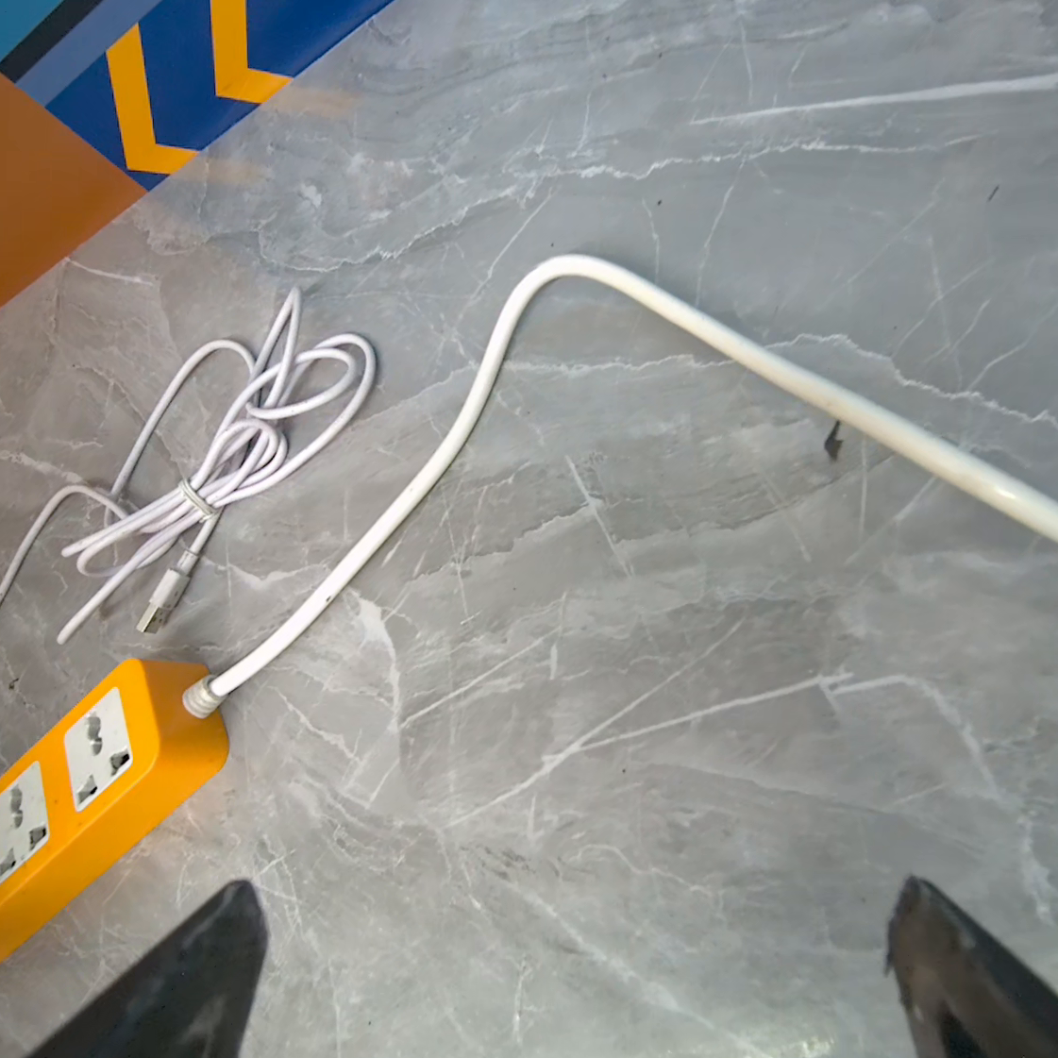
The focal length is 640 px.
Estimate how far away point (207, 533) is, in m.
0.31
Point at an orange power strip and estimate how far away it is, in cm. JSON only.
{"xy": [126, 757], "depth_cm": 25.3}
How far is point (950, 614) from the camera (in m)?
0.18
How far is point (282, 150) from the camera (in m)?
0.37
